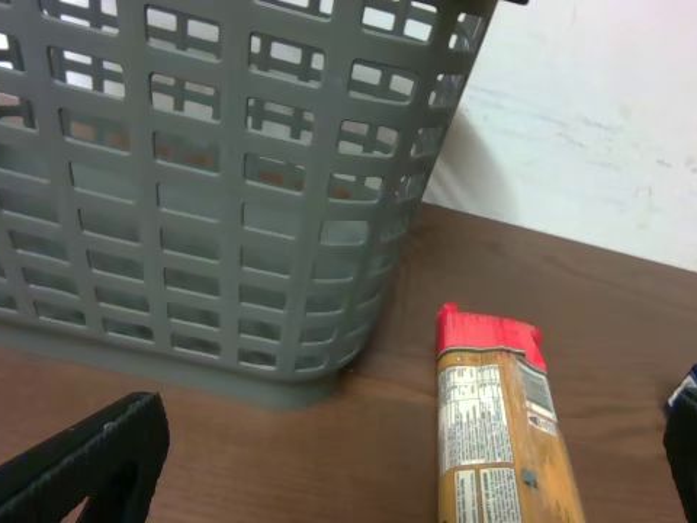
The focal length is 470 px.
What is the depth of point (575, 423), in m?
0.347
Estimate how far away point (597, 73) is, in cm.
53.5
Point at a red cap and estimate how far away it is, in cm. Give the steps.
Location: (490, 331)
Endpoints: (437, 329), (539, 343)
Span in pixels = sqrt((539 - 437)^2 + (343 - 329)^2) = 103 px
Actual span: about 8.1 cm
Depth = focal length * actual span / span in pixels = 470 * 8.1 / 103 = 37.0 cm
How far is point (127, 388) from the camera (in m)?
0.277
